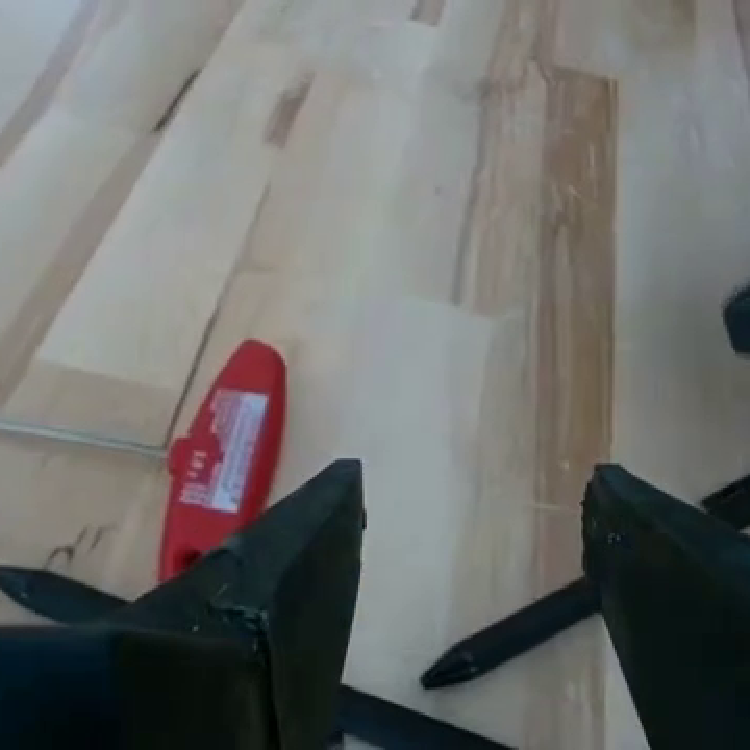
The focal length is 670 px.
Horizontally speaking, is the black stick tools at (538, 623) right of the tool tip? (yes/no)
Yes

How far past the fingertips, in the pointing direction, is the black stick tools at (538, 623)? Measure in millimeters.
46 millimeters

